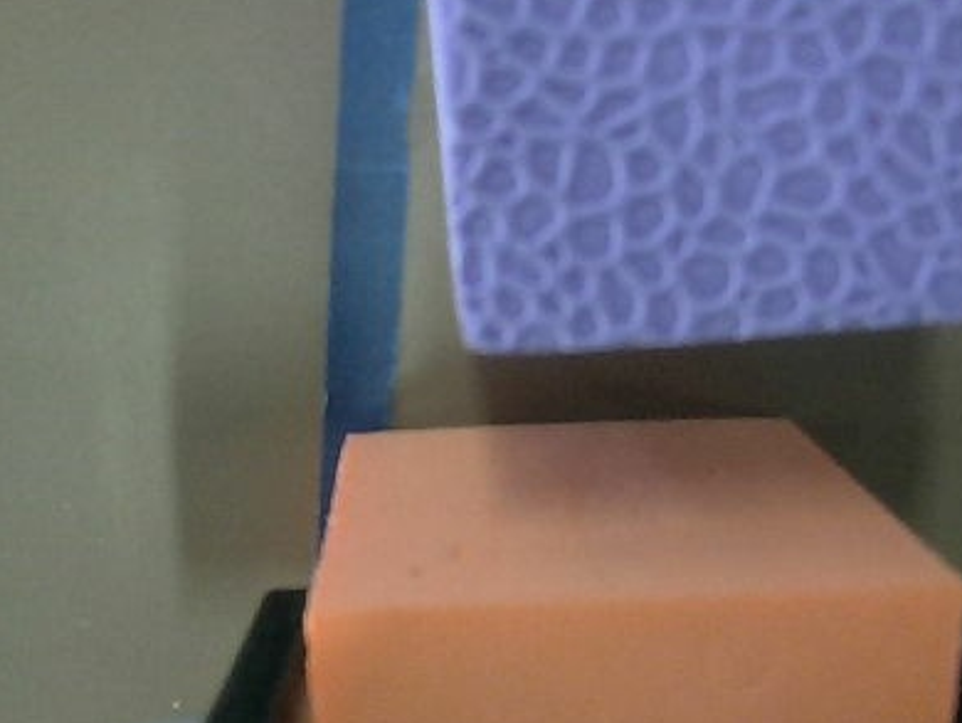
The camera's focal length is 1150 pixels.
the purple block at pixel (797,40) offset above or below gripper aim (wrist camera): up: 3 in
distance, fingertips to the orange block at pixel (632,660): 2 in
